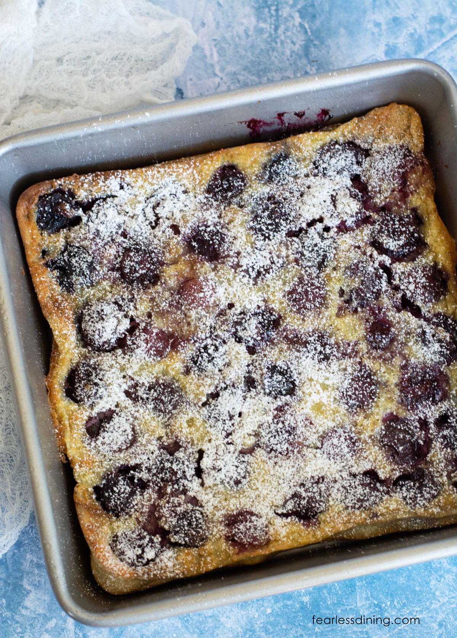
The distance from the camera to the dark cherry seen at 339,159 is 32 cm.
